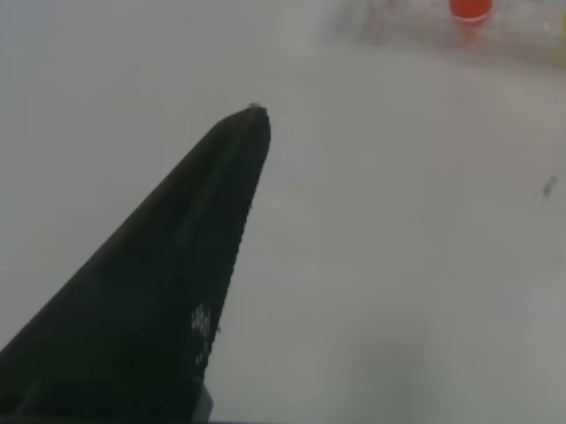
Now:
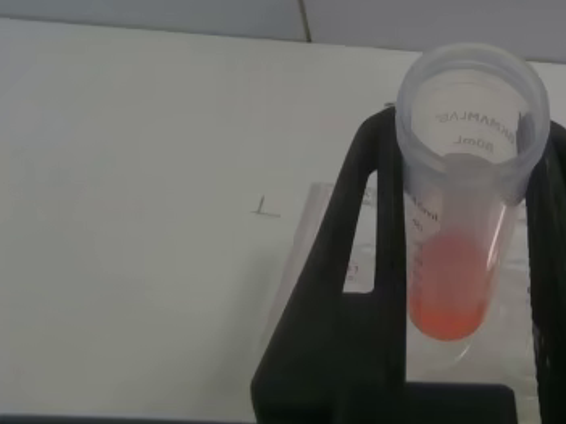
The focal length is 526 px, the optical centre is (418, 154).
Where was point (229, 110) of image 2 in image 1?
out of view
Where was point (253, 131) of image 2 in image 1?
out of view
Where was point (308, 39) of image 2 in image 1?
out of view
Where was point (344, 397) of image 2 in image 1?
on the gripper
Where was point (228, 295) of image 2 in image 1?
out of view
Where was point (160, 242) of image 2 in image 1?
out of view
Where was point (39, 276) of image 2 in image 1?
out of view
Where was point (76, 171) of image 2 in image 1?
out of view
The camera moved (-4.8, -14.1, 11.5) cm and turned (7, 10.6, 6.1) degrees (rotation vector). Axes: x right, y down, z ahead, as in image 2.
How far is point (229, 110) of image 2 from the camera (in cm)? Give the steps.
Same point in image 1: out of view, so can't triangulate
Depth: about 37.2 cm
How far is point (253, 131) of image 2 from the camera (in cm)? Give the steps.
Same point in image 1: out of view, so can't triangulate
Depth: about 35.9 cm
